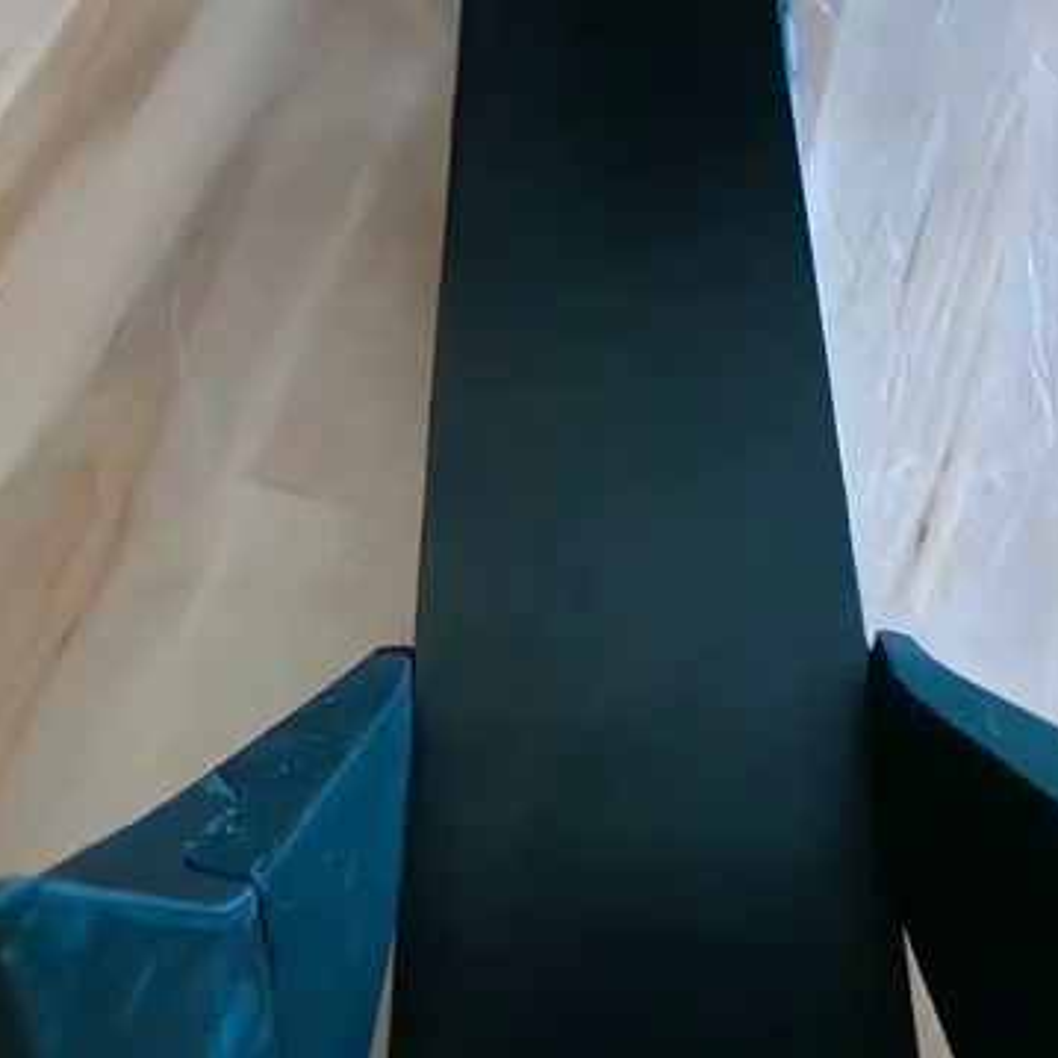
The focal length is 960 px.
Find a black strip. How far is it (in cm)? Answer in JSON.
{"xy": [646, 915], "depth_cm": 8.8}
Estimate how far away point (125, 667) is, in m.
0.169
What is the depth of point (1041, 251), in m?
0.198
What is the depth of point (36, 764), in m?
0.163
